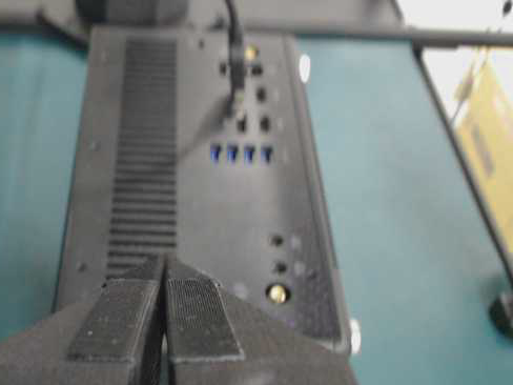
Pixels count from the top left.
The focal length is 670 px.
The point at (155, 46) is 0.199 m above the tabletop.
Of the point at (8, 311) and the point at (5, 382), the point at (5, 382) is higher.
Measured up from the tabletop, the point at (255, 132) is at 0.198 m.
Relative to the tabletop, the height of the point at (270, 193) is 0.198 m.
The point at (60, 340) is 0.347 m above the tabletop.
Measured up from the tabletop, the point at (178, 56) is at 0.199 m.
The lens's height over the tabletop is 0.418 m.
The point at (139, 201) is 0.197 m above the tabletop.
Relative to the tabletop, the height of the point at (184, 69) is 0.198 m.
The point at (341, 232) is 0.000 m above the tabletop.
